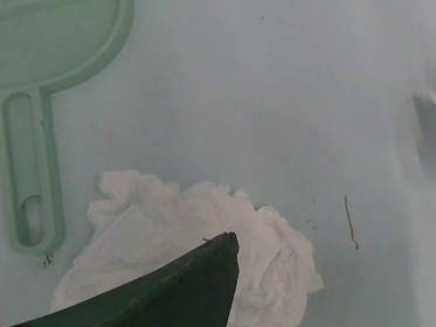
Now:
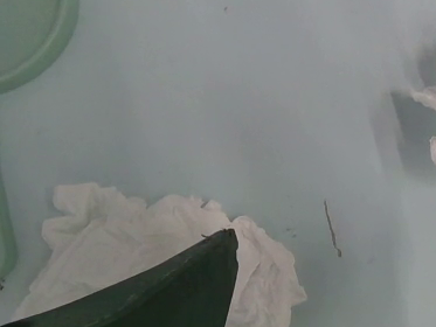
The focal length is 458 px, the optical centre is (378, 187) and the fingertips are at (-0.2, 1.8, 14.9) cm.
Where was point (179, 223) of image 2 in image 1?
[208, 208]
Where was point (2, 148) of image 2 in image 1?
[60, 137]
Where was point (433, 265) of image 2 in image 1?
out of view
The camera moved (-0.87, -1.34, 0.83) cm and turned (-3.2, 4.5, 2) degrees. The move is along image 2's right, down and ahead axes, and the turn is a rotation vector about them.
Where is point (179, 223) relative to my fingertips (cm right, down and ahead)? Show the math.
Same point in image 1: (208, 208)
Lens distortion: small
With the camera's turn undone = (208, 208) rotated by (3.2, -4.5, -2) degrees = (166, 189)
Parallax in y = 189 − 223 = -34 px
Pixels from centre = 189 − 187 = 2 px
Depth = (focal length × move down − pixels from centre × move ahead) / parallax = (458 × (-1.34) − 2 × 0.83) / (-34) = (-613.72 − 1.66) / (-34) = -615.38 / (-34) = 18.1 cm
Right of the camera = (x − centre x) × depth / focal length = (179 − 378) × 18.1 / 458 = -7.9 cm
Down from the camera = (y − centre y) × depth / focal length = (223 − 187) × 18.1 / 458 = 1.4 cm
From the fingertips = (right, down, depth) − fingertips = (-7.9, 1.4, 18.1) − (-0.2, 1.8, 14.9) = (-7.7, -0.4, 3.2) cm
Is that point where the fingertips would close? no
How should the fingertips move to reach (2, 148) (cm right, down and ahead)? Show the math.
Same point in image 1: (60, 137)
Lens distortion: small
With the camera's turn undone = (60, 137) rotated by (3.2, -4.5, -2) degrees = (-1, 120)
Parallax in y = 120 − 148 = -28 px
Pixels from centre = 120 − 187 = -67 px
Depth = (focal length × move down − pixels from centre × move ahead) / parallax = (458 × (-1.34) − (-67) × 0.83) / (-28) = (-613.72 − (-55.61)) / (-28) = -558.11 / (-28) = 19.9 cm
Right of the camera ≈ -16.5 cm
Down from the camera ≈ -1.7 cm
From the fingertips = (right, down, depth) − fingertips = (-16.5, -1.7, 19.9) − (-0.2, 1.8, 14.9) = (-16.3, -3.5, 5.0) cm
Is that point where the fingertips would close? no
